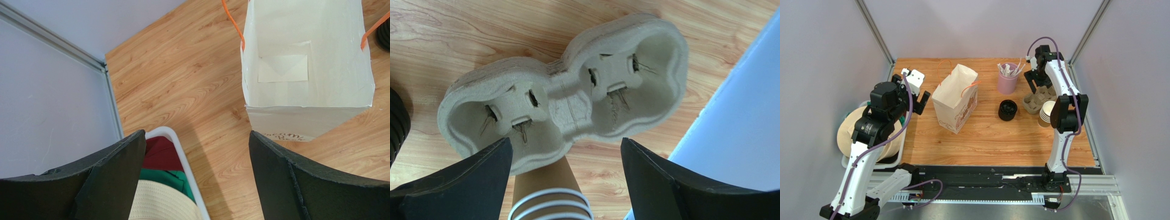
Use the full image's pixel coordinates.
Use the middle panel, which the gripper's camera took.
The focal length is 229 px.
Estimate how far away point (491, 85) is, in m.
0.17
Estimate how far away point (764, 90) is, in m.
0.32
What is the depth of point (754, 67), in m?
0.34
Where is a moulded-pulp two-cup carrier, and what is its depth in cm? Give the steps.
Pixel: (566, 100)
Endpoints: (446, 139), (687, 55)
Apparent size = sqrt((687 - 446)^2 + (139 - 55)^2) = 255 px
Real size ≈ 21.2 cm
Distance from the camera = focal length * real size / apparent size = 229 * 21.2 / 255 = 19.0 cm
